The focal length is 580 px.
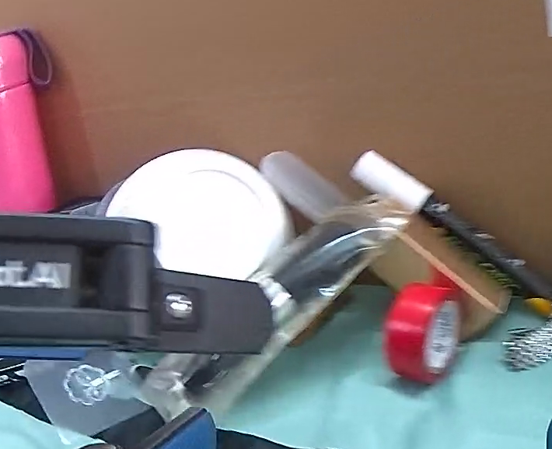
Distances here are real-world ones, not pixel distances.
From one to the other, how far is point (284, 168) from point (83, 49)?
199 millimetres

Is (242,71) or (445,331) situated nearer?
(445,331)

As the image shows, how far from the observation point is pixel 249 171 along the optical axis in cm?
34.1

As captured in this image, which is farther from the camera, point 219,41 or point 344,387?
point 219,41

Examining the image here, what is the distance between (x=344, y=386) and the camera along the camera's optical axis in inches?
11.55

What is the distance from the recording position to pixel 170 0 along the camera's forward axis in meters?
0.36

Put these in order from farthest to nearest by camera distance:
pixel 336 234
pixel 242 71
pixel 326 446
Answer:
pixel 242 71, pixel 336 234, pixel 326 446

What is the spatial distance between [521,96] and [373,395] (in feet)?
0.57

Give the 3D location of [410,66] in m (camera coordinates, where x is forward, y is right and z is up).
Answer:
(0.307, 0.071, 0.088)

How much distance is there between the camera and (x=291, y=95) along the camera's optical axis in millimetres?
349

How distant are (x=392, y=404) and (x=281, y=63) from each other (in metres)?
0.21

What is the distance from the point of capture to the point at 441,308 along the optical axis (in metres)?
0.28

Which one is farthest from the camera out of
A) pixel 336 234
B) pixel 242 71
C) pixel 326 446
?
pixel 242 71

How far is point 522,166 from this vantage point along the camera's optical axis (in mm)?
297

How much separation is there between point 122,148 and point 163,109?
54 mm

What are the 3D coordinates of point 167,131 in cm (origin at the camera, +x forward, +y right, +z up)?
(40.5, -7.8, 6.6)

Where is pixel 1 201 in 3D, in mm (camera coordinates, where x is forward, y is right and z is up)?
(429, -221, 23)

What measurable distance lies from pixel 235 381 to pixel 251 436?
29mm

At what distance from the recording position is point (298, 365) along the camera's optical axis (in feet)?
1.04

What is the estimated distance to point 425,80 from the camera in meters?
0.31

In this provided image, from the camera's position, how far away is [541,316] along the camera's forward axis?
1.009 ft

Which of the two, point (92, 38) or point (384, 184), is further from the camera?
point (92, 38)

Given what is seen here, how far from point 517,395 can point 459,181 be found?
0.13 m
